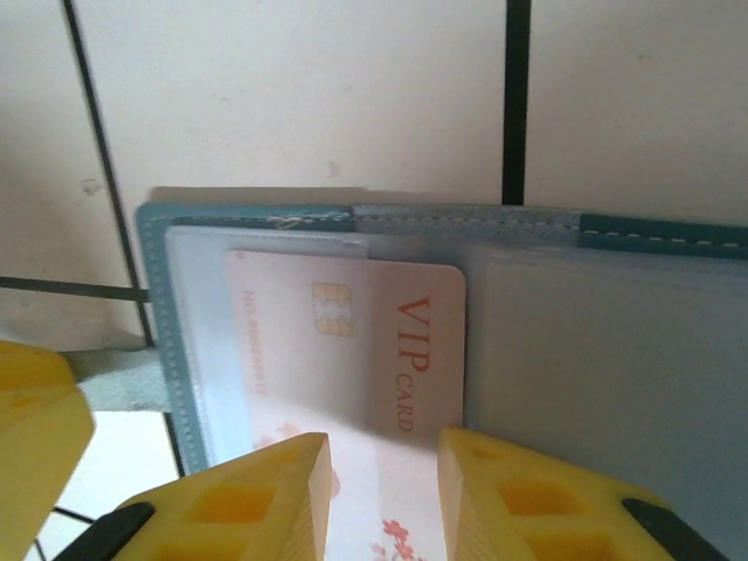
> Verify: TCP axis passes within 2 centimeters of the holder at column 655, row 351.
No
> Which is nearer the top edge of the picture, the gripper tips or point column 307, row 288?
Point column 307, row 288
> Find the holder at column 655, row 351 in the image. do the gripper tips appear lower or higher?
Lower
